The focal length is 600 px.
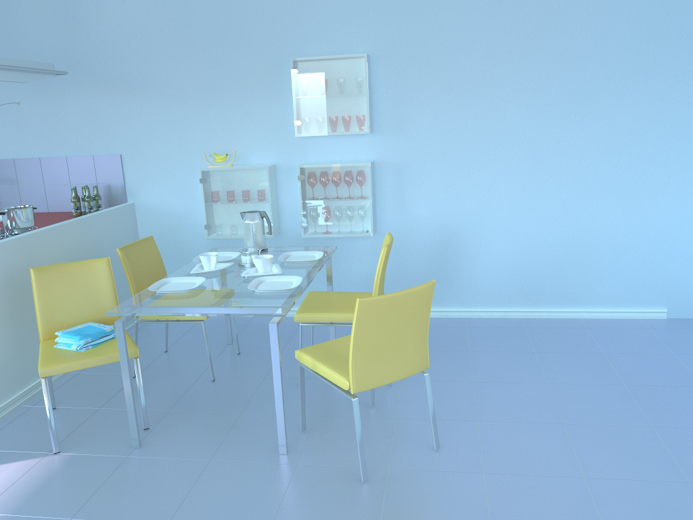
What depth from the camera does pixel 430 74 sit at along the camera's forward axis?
3.56m

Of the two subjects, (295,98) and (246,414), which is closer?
(246,414)

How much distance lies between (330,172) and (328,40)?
79 cm

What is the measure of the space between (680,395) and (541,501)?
111cm

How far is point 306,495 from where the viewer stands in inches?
83.9

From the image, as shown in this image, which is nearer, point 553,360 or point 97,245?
point 553,360

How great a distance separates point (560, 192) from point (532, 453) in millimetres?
1821

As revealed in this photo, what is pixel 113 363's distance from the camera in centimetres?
339

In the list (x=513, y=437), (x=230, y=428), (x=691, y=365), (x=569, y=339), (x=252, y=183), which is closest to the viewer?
(x=513, y=437)

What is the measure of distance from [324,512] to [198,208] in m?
2.46

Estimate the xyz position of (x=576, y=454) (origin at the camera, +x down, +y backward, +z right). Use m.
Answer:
(0.75, -2.30, 0.88)

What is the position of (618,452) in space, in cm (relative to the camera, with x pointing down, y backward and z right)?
(74, -230, 104)

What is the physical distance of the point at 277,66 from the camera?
12.1 ft

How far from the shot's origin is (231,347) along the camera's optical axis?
3.56 m

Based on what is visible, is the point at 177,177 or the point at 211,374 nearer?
the point at 211,374

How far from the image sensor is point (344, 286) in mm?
3957

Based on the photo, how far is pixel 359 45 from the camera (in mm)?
3580

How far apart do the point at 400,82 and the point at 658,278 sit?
1.96 metres

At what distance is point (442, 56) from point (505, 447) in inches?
88.6

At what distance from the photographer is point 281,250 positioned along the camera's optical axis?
3328 mm

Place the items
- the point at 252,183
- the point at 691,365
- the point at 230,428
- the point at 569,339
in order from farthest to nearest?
the point at 252,183
the point at 569,339
the point at 691,365
the point at 230,428

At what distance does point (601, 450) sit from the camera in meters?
2.32

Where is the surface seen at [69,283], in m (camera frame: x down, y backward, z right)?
(0.11, -2.78, -1.28)
